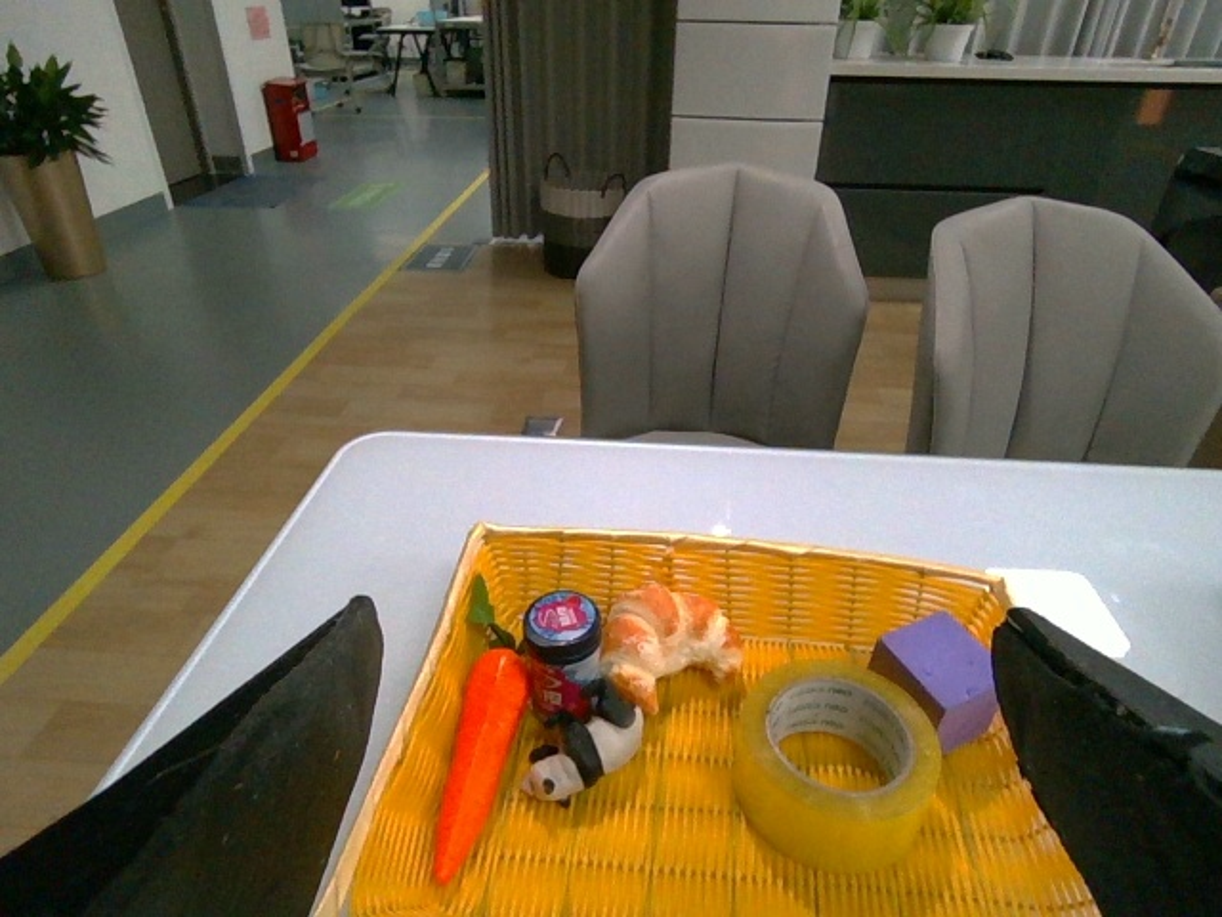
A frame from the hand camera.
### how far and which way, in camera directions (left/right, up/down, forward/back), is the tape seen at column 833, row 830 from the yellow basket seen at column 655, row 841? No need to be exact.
89 mm right; 22 mm up; 33 mm back.

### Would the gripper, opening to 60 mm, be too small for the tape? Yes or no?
Yes.

